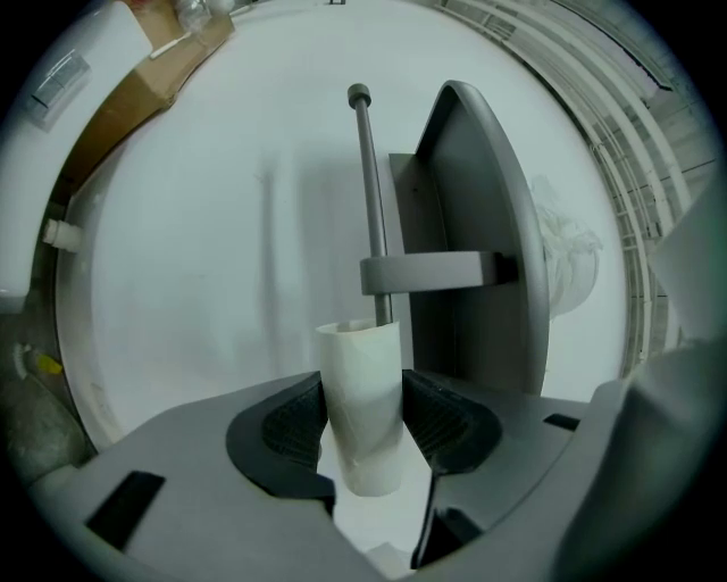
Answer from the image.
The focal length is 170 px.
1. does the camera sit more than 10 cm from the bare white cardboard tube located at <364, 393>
No.
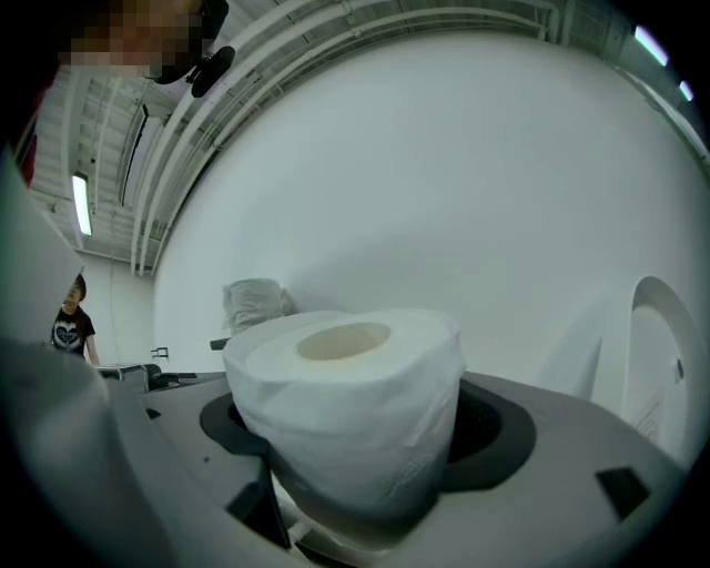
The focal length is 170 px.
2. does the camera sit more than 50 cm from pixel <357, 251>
No.
